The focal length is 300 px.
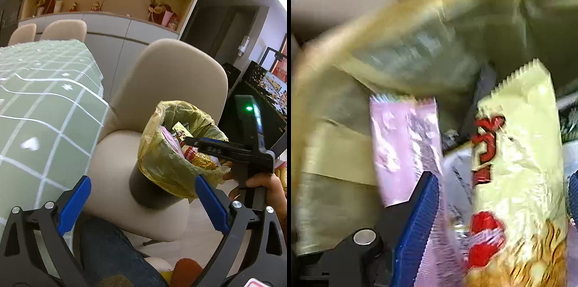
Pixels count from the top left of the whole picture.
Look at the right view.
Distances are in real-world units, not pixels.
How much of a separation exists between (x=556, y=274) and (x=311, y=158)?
0.379 feet

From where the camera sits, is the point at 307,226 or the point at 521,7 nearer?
the point at 307,226

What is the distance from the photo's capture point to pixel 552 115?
0.398ft

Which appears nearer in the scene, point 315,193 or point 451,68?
point 315,193

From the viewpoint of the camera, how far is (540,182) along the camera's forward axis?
112 millimetres

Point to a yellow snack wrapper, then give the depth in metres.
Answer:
(518, 205), 0.112 metres

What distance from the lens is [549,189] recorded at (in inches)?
4.38

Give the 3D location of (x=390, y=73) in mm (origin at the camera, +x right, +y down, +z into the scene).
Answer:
(-23, -36, 157)

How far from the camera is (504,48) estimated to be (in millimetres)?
176

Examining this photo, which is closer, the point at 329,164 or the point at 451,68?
the point at 329,164

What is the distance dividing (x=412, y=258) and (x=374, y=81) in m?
0.097

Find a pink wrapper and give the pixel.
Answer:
(407, 146)

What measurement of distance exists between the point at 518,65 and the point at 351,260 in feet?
0.503

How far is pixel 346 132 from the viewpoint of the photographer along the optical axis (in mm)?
152

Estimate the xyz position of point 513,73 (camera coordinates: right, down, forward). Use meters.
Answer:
(0.050, -0.045, 0.186)

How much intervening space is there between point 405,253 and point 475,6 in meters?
0.136

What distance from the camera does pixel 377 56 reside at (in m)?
0.153

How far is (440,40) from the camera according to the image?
6.43 inches

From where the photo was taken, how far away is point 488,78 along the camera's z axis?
185mm
